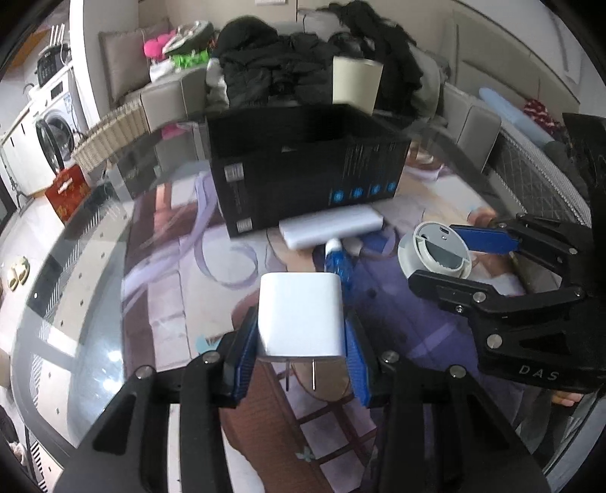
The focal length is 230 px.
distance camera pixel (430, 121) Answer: 70.9 centimetres.
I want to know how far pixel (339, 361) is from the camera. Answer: 13.4 centimetres.
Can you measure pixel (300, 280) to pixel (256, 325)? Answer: 3.1 centimetres.
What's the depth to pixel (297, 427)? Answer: 10.7 centimetres.
